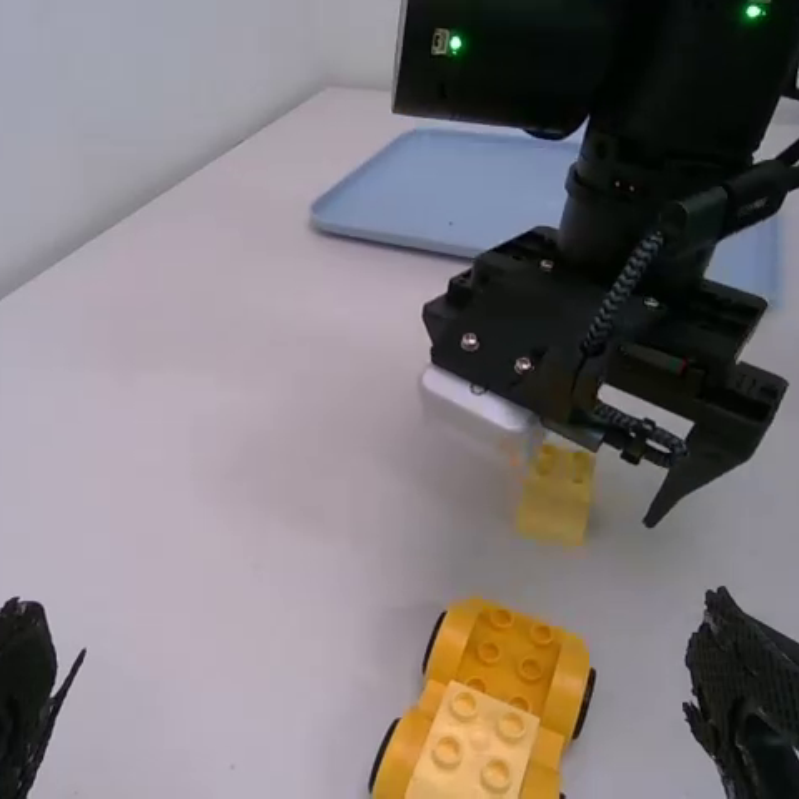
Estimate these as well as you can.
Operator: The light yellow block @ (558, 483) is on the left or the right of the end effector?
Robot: Right
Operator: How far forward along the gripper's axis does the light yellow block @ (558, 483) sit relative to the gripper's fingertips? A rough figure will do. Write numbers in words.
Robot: Nineteen centimetres
